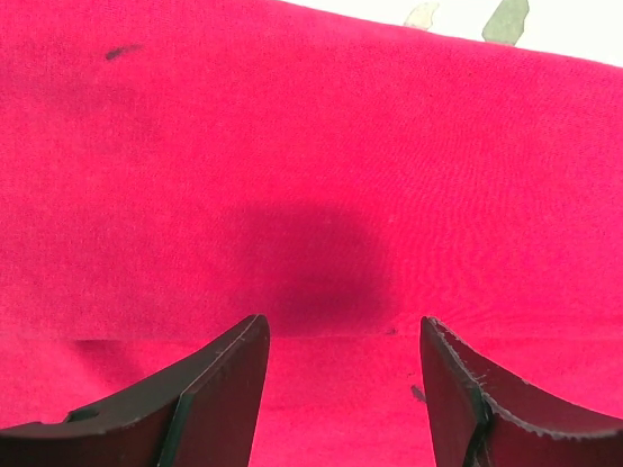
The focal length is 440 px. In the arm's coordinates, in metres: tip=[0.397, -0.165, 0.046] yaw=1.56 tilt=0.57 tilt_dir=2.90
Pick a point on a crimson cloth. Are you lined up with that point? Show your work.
Crimson cloth: pixel (223, 155)
Where the gripper would land: (335, 294)
Error right in the image ≈ -0.039 m
Error up in the image ≈ 0.055 m
Image right, in the arm's axes = (cos(yaw), sin(yaw)) = (cos(1.56), sin(1.56)) = (0.011, 1.000)
Image up, in the arm's axes = (-sin(yaw), cos(yaw)) = (-1.000, 0.011)
Move = error right × image right + error up × image up = -0.039 × (0.011, 1.000) + 0.055 × (-1.000, 0.011) = (-0.055, -0.038) m
New position = tip + move = (0.397, -0.165) + (-0.055, -0.038) = (0.342, -0.203) m
Length of the move = √((-0.055)² + (-0.038)²) = 0.067 m
Lined up (within 0.02 m)? 0.067 ≥ 0.02, so no
